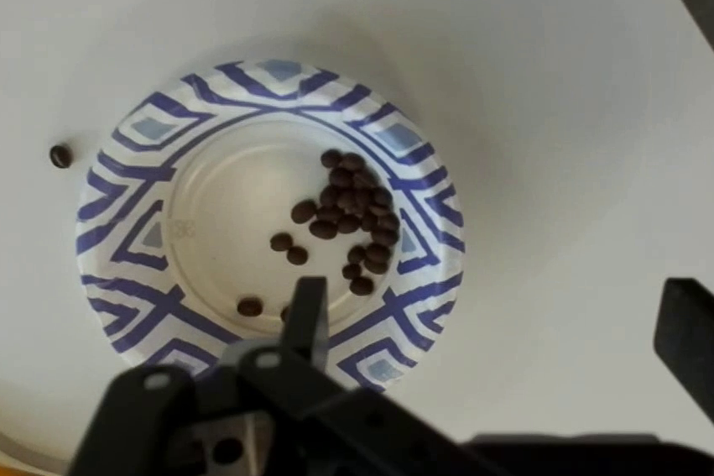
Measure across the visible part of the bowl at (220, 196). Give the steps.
Real size: about 14.8 cm
Edge pixels: (80, 200), (462, 236)
Apparent size = sqrt((462 - 80)^2 + (236 - 200)^2) = 384 px
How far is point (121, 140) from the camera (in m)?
0.224
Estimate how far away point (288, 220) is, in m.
0.277
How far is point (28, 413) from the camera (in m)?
0.302
